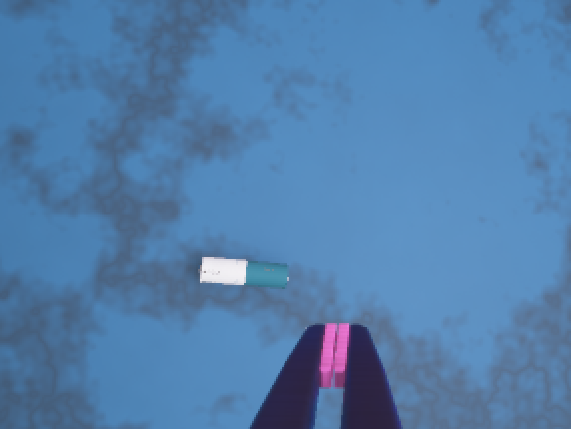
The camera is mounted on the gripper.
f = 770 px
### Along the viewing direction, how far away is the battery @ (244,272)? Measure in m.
0.450 m

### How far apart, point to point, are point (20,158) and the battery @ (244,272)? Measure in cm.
14.3 cm

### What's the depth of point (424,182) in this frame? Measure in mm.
479 mm

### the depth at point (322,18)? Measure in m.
0.477 m

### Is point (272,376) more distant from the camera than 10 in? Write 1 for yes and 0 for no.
1

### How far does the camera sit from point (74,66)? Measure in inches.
18.1 in

